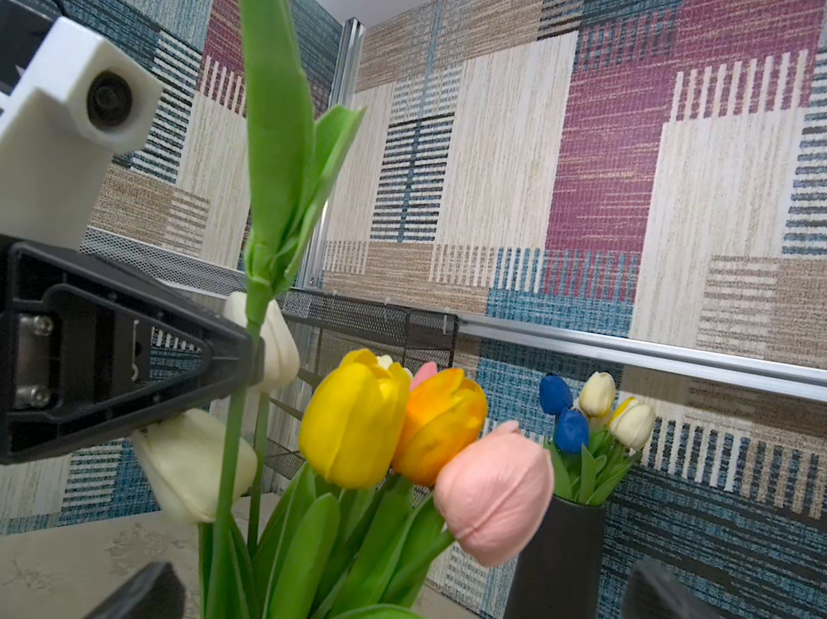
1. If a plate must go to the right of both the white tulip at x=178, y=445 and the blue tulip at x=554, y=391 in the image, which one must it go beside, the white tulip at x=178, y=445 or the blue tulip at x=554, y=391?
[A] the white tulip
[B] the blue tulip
[B] the blue tulip
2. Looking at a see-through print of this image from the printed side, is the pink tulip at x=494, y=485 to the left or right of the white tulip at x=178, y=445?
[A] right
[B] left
[A] right
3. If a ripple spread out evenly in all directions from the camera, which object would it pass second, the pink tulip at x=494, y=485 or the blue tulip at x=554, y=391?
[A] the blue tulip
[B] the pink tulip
[A] the blue tulip
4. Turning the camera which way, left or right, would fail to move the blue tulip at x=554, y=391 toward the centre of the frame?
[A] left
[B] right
[A] left
